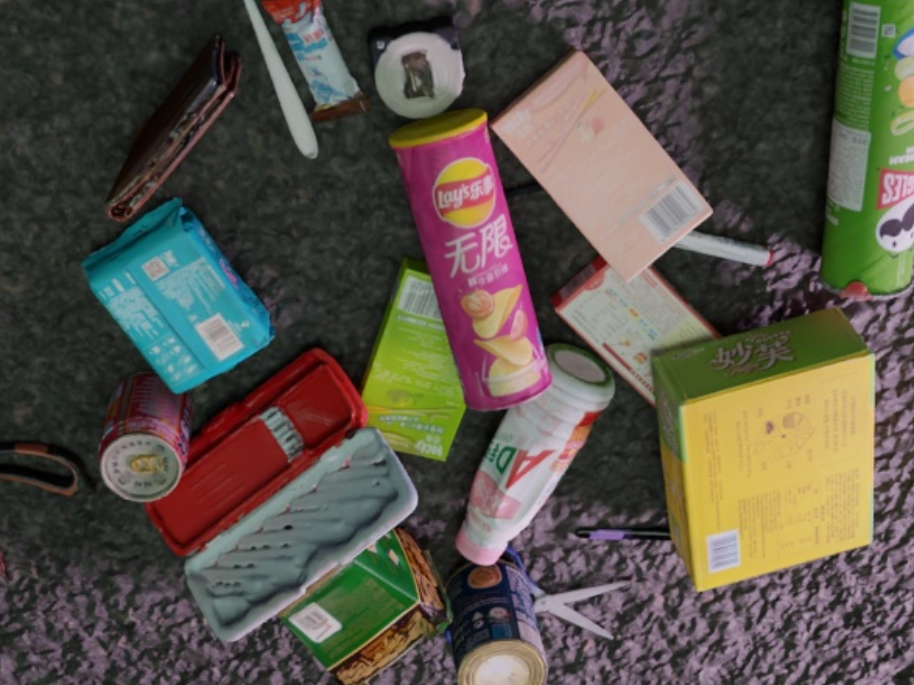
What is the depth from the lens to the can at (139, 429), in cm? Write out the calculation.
Opposite edges: (143, 371), (143, 503)
Physical span across the line of sight ≈ 10.1 cm
Span in pixels = 503 − 371 = 132 px
Focal length ≈ 1430 px
Distance = focal length × physical span ÷ span in pixels = 1430 × 10.1 ÷ 132 = 109.4 cm
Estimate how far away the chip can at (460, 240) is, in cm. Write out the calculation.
Opposite edges: (431, 116), (517, 404)
Physical span across the line of sight ≈ 21.9 cm
Span in pixels = √((517 − 431)² + (404 − 116)²) = 301 px
Distance = focal length × physical span ÷ span in pixels = 1430 × 21.9 ÷ 301 = 104.0 cm
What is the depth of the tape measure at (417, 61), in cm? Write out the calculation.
Opposite edges: (407, 22), (425, 118)
Physical span across the line of sight ≈ 6.9 cm
Span in pixels = √((425 − 407)² + (118 − 22)²) = 98 px
Distance = focal length × physical span ÷ span in pixels = 1430 × 6.9 ÷ 98 = 100.7 cm
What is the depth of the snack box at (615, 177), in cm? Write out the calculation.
Opposite edges: (532, 86), (672, 247)
Physical span across the line of sight ≈ 15.5 cm
Span in pixels = √((672 − 532)² + (247 − 86)²) = 213 px
Distance = focal length × physical span ÷ span in pixels = 1430 × 15.5 ÷ 213 = 104.1 cm
